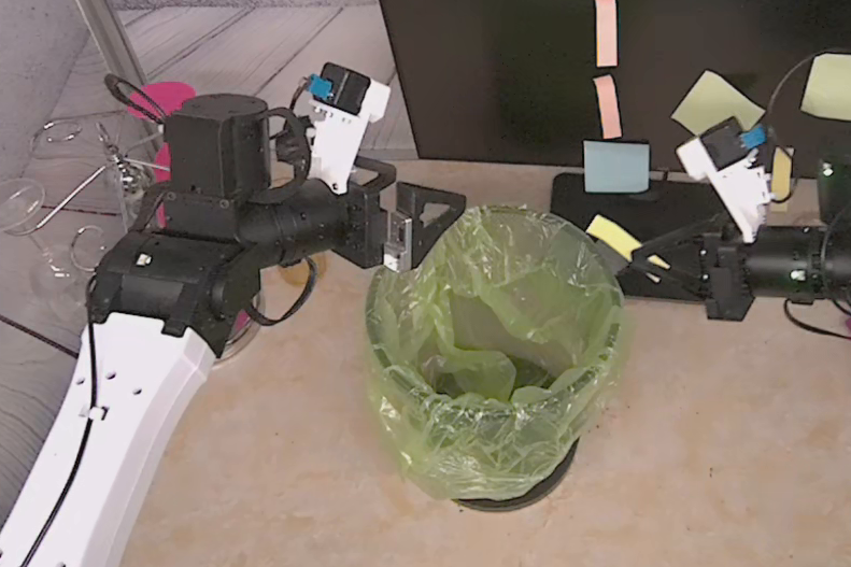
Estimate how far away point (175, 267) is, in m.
0.491
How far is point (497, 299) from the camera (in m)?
0.837
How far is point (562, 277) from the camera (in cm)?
79.9
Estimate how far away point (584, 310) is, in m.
0.801
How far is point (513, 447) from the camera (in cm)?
67.9
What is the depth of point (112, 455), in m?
0.430
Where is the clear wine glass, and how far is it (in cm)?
(17, 203), 80.3 cm
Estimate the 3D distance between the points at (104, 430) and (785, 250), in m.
0.469
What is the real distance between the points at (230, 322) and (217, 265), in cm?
4.3
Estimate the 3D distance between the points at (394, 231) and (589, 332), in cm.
26.2
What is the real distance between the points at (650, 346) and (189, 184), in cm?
65.6
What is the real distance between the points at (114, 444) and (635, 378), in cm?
67.4
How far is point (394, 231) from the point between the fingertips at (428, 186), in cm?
9.7
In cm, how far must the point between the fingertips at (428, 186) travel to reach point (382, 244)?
9.7
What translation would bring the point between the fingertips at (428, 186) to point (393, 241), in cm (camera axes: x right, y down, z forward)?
-1.9, 4.4, -8.4
